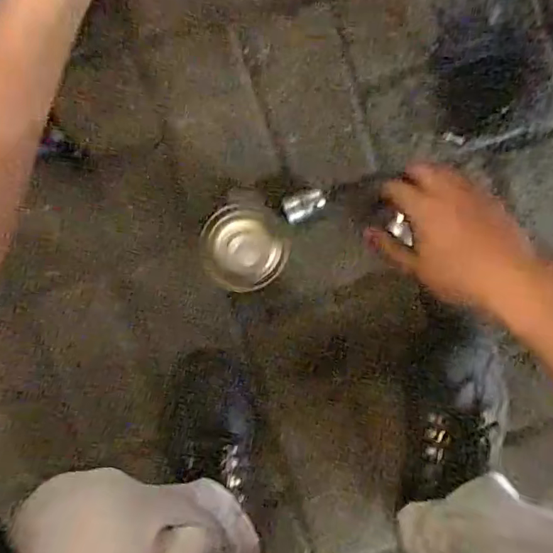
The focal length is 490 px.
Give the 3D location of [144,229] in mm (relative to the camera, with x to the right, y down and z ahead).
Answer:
(-150, -55, 539)

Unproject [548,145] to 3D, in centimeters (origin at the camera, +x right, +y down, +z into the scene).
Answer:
(29.9, -14.8, 56.2)

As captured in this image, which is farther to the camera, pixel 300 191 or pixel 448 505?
pixel 300 191

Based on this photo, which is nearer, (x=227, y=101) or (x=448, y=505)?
(x=448, y=505)

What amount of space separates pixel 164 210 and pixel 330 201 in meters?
0.187

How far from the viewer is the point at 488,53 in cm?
53.1

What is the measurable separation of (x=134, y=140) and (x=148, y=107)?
1.51 inches

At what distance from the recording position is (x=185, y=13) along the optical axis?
0.499 m

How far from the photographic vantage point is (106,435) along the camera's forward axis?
51.1cm

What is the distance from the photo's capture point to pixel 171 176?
53.8 cm

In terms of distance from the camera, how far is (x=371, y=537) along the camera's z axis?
621mm

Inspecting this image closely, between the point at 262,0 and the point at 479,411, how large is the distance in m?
0.479

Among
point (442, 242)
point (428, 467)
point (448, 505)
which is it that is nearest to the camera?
point (442, 242)

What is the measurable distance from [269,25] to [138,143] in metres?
0.191

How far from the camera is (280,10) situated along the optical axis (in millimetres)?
515

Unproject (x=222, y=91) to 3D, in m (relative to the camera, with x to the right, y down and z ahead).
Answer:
(-0.062, -0.205, 0.527)

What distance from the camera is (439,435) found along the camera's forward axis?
0.516 metres

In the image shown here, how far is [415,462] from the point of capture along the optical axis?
20.73 inches

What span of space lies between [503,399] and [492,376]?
39 mm

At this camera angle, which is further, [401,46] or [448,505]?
[401,46]

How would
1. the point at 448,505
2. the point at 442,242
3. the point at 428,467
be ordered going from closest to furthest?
the point at 442,242
the point at 448,505
the point at 428,467

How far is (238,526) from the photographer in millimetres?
462

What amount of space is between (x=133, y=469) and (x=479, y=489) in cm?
33.2
